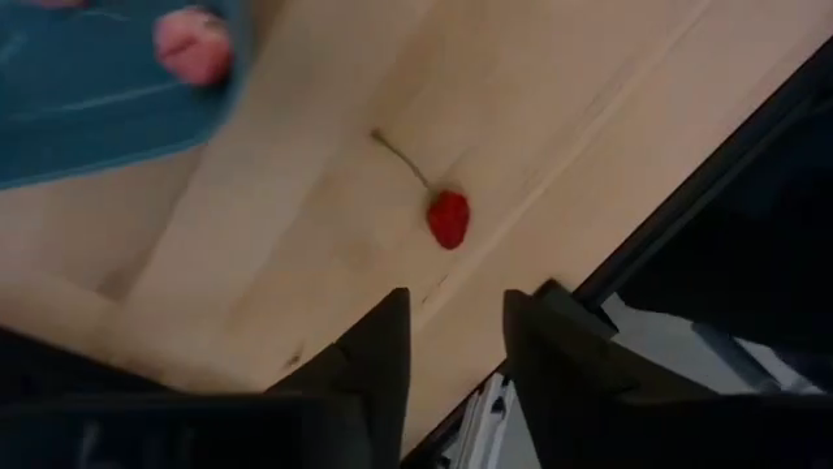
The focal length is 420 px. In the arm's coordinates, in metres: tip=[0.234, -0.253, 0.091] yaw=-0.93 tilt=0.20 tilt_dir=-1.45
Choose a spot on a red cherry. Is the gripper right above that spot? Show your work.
Red cherry: at (448, 218)
Going straight down, the gripper lands at: (405, 188)
Error right in the image ≈ 0.019 m
Error up in the image ≈ -0.013 m
Image right, in the arm's axes = (cos(yaw), sin(yaw)) = (cos(-0.93), sin(-0.93)) = (0.598, -0.802)
Image up, in the arm's axes = (-sin(yaw), cos(yaw)) = (0.802, 0.598)
Move = error right × image right + error up × image up = 0.019 × (0.598, -0.802) + (-0.013) × (0.802, 0.598) = (0.001, -0.023) m
New position = tip + move = (0.234, -0.253) + (0.001, -0.023) = (0.235, -0.276) m
Length of the move = √(0.001² + (-0.023)²) = 0.023 m
Lined up (within 0.02 m)? 0.023 ≥ 0.02, so no
